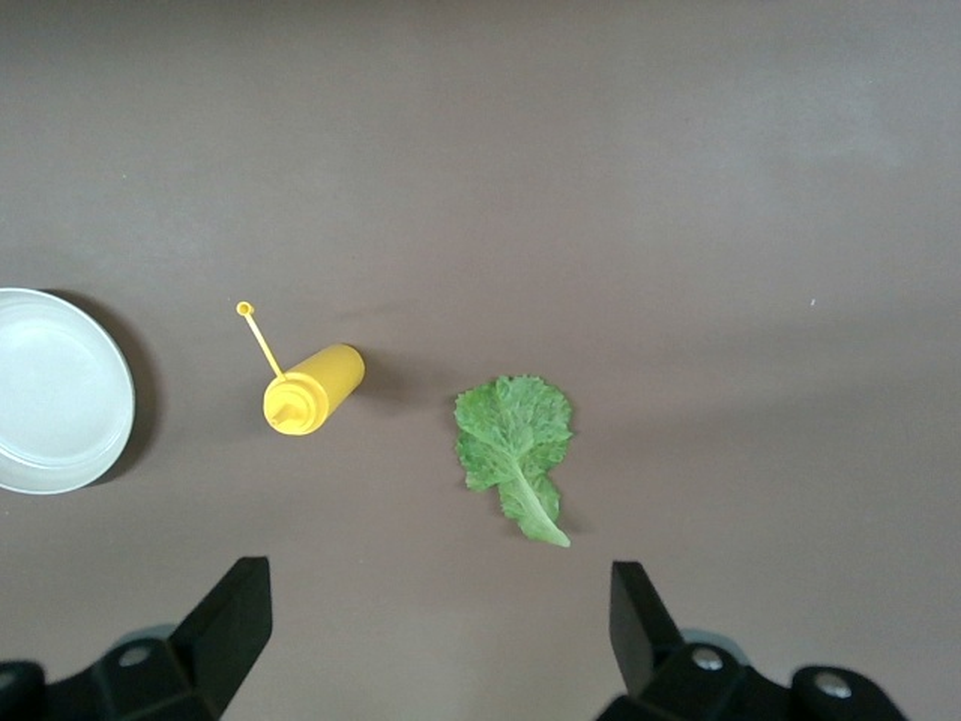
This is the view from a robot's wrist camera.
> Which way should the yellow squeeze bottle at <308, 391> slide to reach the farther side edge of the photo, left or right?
right
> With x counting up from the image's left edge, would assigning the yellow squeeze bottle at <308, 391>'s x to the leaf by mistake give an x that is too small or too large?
too small
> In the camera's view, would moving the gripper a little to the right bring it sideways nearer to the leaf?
yes
